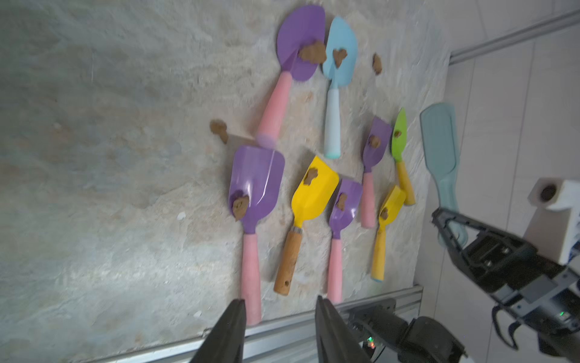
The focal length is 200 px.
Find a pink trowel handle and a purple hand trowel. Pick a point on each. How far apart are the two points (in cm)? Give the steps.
Pink trowel handle: pixel (272, 117), depth ≈ 24.4 cm
Purple hand trowel: pixel (381, 130), depth ≈ 39.6 cm
Gap across the image ≈ 20.8 cm
Depth gap = 39.6 - 24.4 = 15.2 cm
Distance = √(gap across the image² + depth gap²) = √(20.8² + 15.2²) = 25.8 cm
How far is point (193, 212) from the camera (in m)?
0.218
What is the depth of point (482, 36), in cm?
60.4
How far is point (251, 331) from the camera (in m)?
0.278
